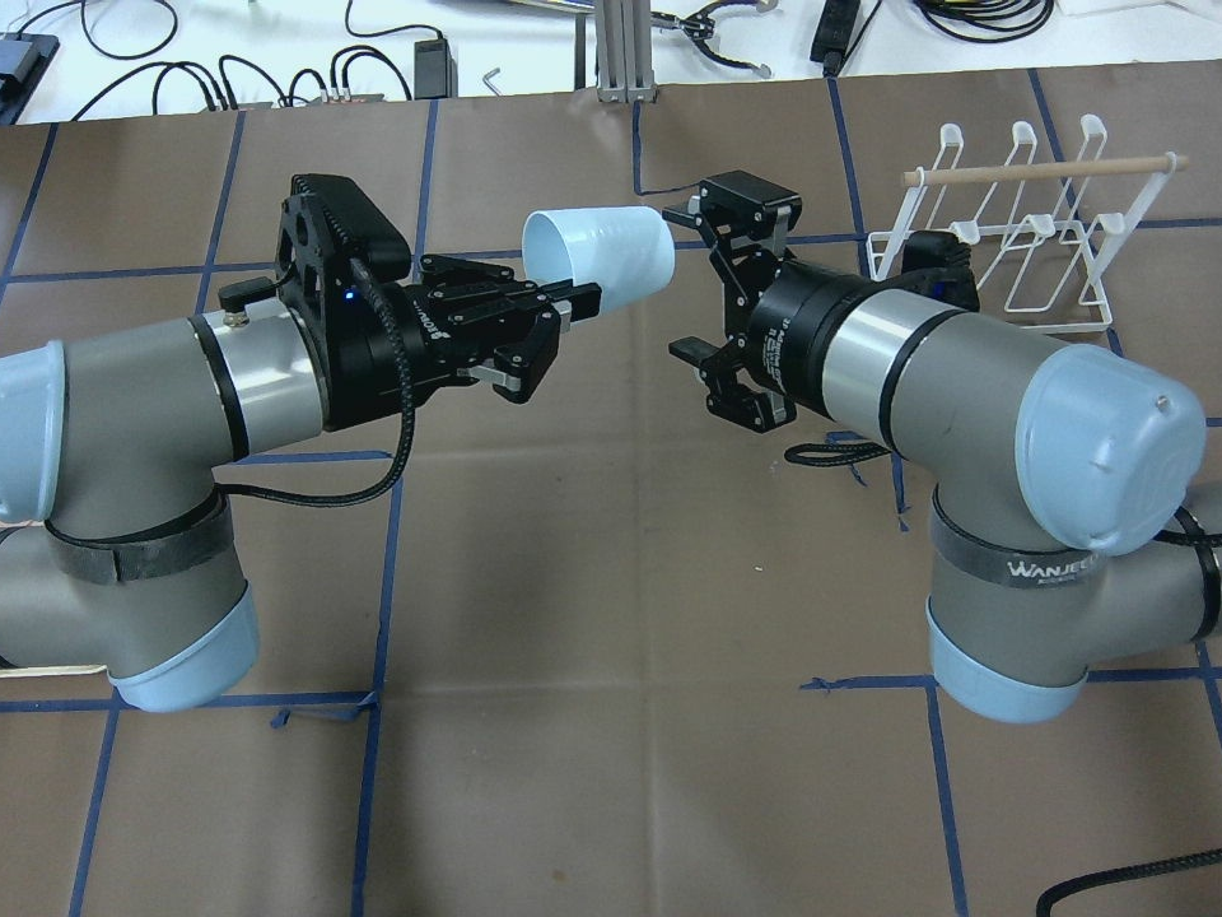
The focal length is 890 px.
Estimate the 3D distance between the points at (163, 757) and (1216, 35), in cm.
148.7
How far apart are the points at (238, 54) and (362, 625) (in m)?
0.89
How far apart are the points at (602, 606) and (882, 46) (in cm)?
86.7
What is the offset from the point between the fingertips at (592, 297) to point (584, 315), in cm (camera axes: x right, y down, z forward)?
-0.4, 1.3, -1.2
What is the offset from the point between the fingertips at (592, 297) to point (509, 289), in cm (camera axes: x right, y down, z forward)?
-4.9, 0.0, -2.8
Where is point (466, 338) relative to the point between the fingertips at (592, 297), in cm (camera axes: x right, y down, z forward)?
-6.8, 3.5, -7.0
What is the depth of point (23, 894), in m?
0.74
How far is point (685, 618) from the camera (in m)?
0.81
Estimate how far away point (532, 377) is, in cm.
50.3
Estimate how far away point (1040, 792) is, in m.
0.74
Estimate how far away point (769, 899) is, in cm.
71.1
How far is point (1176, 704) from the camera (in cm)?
76.0
